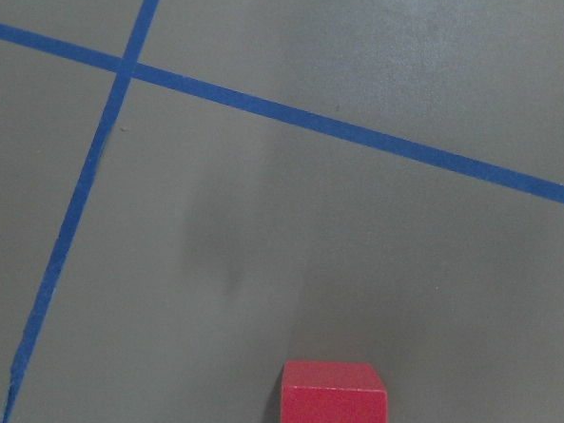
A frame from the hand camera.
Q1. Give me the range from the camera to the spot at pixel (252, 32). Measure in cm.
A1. Around 27.2 cm.

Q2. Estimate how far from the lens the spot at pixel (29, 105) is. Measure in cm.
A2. Around 27.7 cm.

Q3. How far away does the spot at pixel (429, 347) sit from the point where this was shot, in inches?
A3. Around 9.9 in.

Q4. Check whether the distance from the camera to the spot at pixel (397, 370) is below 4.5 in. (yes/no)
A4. No.

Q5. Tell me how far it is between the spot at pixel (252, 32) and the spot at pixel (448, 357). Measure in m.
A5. Around 0.225 m.

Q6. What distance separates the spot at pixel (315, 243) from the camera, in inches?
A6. Around 10.2 in.

